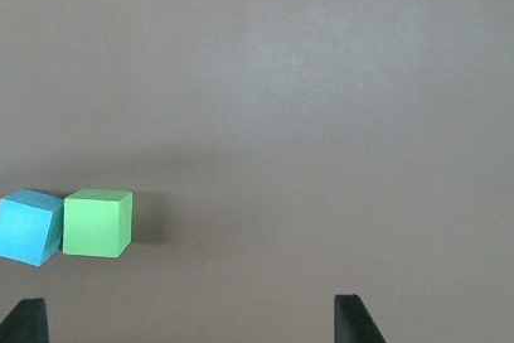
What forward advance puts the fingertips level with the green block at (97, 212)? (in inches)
13.5

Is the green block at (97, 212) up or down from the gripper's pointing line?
down

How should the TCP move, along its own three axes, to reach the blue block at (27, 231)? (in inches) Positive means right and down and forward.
-7.7, 3.7, 13.6

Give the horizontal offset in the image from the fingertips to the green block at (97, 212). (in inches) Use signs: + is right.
-4.7

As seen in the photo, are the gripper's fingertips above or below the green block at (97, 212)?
below

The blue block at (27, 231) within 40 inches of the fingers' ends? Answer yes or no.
yes

